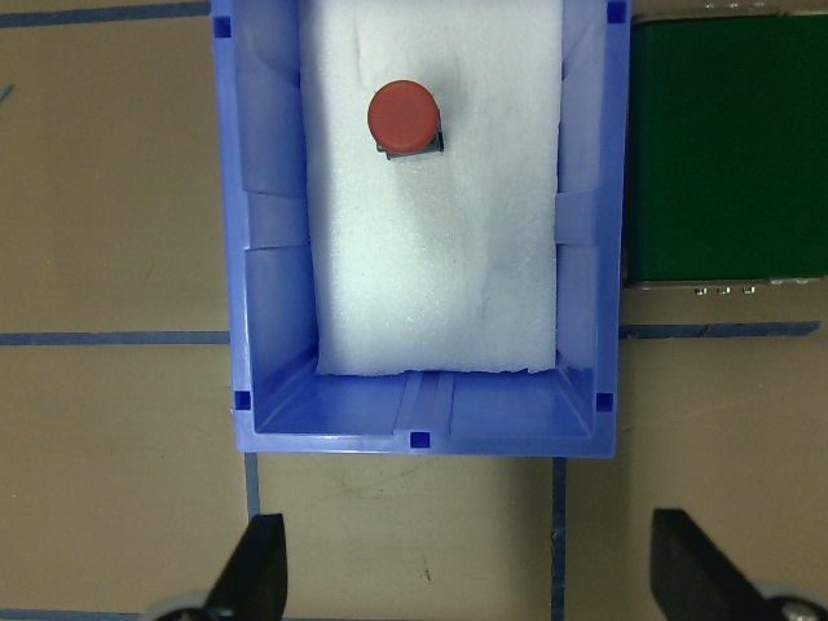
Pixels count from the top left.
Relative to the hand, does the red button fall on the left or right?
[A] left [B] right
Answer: A
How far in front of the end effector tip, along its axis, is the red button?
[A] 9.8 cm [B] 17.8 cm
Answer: B
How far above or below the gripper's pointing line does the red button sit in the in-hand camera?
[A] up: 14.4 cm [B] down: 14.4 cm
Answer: A
